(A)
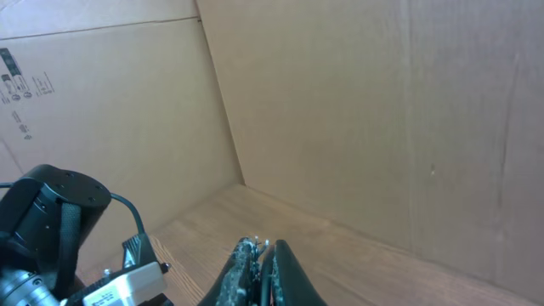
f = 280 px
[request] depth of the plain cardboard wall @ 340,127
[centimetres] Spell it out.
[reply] Sixty-three centimetres
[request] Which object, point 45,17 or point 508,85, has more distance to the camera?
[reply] Point 45,17
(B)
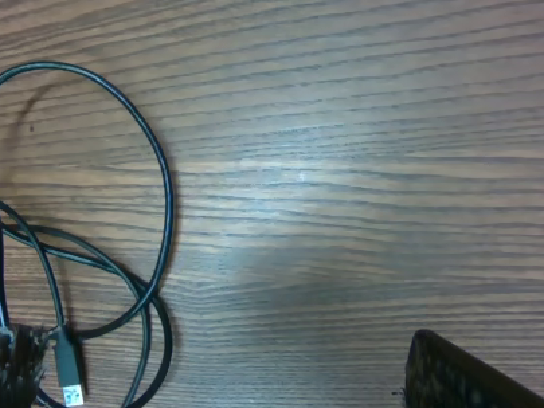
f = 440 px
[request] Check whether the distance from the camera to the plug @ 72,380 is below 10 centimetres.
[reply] No
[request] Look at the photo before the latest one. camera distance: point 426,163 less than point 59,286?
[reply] No
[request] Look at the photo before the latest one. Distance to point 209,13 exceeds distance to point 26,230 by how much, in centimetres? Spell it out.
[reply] Sixty-four centimetres
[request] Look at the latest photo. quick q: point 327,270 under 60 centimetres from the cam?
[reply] Yes
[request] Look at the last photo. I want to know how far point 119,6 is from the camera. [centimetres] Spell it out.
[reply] Twenty-seven centimetres
